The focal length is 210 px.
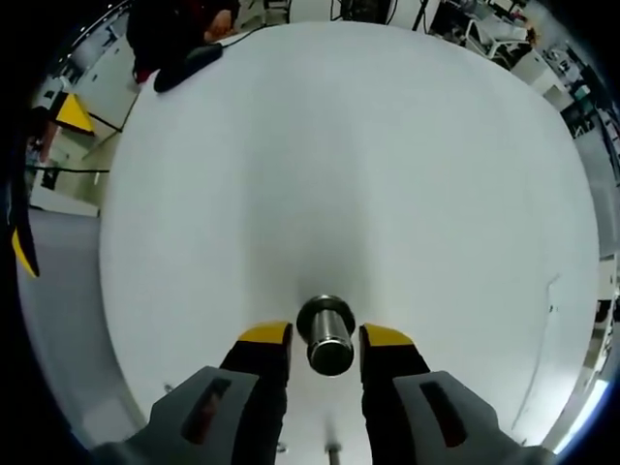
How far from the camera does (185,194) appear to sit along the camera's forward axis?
15.2cm

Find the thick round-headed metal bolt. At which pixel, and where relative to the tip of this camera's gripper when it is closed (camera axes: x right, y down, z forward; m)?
(326, 335), offset (0.000, -0.019, -0.044)

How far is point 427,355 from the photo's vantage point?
0.132m

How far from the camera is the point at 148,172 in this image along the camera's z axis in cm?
15.7

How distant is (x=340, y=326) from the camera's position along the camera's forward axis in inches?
3.78

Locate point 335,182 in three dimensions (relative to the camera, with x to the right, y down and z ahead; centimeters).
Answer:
(1.4, -4.2, 15.1)

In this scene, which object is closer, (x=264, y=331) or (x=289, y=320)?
(x=264, y=331)

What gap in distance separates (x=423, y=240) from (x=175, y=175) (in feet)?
0.740

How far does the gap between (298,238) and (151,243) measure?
14.3 cm

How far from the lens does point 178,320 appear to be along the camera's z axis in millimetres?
138

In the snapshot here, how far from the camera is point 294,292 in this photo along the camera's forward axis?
0.463ft

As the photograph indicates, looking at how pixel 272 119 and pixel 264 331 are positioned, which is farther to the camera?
pixel 272 119

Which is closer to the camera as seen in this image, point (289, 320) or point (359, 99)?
point (289, 320)

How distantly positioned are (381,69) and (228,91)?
17.5 cm

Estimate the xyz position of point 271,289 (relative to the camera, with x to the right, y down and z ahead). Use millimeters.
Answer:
(-33, 37, 142)

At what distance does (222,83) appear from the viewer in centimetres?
17.0

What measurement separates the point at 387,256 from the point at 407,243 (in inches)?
0.73

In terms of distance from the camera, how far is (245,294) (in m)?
0.141
